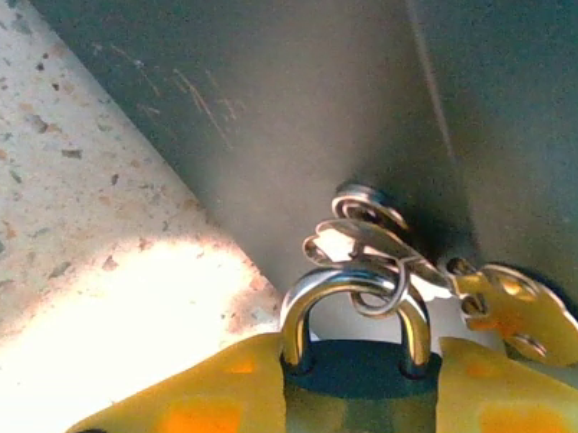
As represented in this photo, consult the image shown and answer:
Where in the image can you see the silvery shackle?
(305, 304)

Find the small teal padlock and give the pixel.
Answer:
(355, 419)

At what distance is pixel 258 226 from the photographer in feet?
0.352

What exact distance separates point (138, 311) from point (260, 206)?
3.6 centimetres

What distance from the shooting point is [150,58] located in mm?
72

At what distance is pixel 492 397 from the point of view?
0.070 m

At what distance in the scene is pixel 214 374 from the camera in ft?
0.258

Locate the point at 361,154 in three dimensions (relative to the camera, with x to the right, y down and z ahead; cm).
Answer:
(0.9, -0.7, 6.6)

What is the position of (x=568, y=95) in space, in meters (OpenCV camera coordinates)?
(0.022, -0.010, 0.042)

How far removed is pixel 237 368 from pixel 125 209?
0.132ft

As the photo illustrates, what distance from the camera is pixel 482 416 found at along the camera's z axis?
2.67 inches

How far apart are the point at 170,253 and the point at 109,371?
0.025 m

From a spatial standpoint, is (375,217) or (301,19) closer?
(301,19)

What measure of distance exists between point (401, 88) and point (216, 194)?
0.191 ft

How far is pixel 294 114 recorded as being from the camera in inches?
2.60

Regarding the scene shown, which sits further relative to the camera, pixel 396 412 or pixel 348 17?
pixel 396 412

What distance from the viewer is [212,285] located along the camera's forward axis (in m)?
0.128

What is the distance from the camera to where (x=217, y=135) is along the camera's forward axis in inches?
3.24
